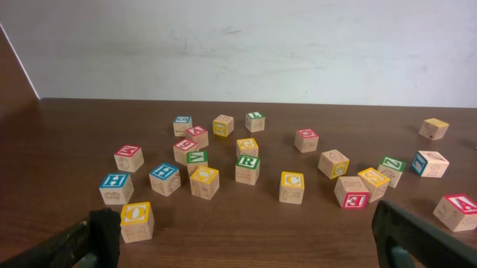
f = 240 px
**need to line the fingers up with the cube at (116, 188), which way, left or right?**
Left.

**If the gripper were to line up with the block at (456, 208), would it shift left or right?**
Right.

**Measured only along the gripper's pointing direction, how far away from the fingertips is the cube at (116, 188)?**
17.4 cm.

**How far must I push the gripper forward so the fingertips line up with the block at (456, 208)?**
14.7 cm.

